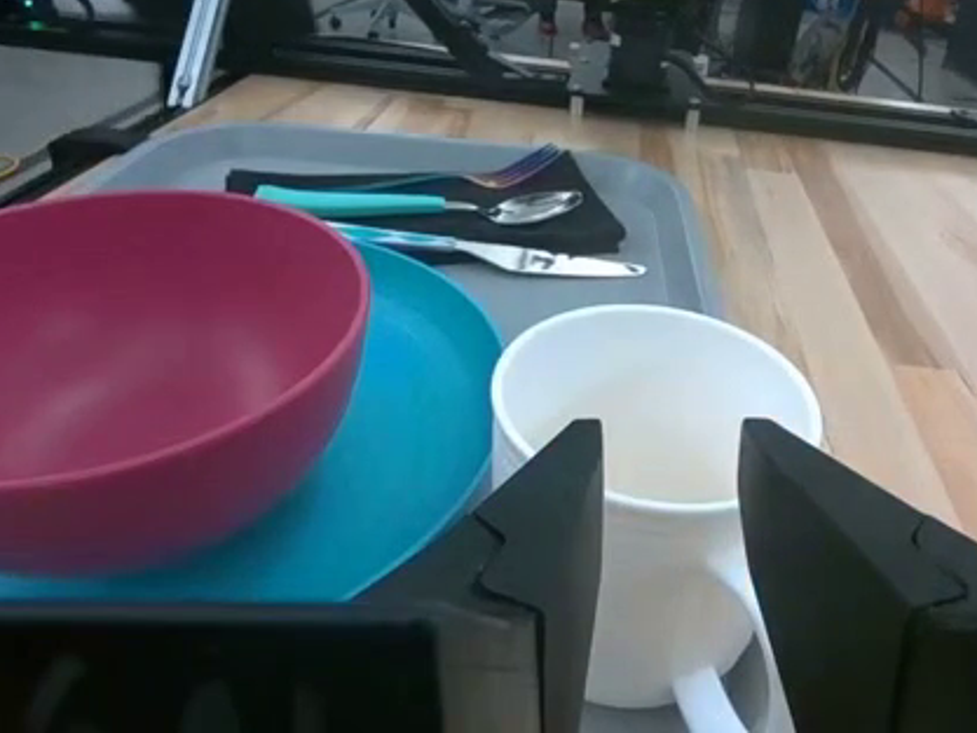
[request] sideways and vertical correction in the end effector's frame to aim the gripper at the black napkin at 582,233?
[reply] 0.8 inches left, then 2.4 inches down.
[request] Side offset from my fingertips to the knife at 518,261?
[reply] 2.2 inches left.
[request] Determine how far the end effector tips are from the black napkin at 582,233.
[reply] Approx. 14.3 inches.
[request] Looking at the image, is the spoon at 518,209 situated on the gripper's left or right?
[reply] Left.
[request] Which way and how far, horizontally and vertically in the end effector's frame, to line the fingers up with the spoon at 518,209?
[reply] 2.4 inches left, then 2.0 inches down.
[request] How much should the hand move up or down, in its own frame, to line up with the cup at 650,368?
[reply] 1.7 inches down.
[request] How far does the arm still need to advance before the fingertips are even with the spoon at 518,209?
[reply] Approx. 14.9 inches.
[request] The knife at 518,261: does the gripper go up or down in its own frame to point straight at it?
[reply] Down.
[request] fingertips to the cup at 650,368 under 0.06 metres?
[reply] No.
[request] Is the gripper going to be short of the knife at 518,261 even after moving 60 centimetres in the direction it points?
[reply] No.
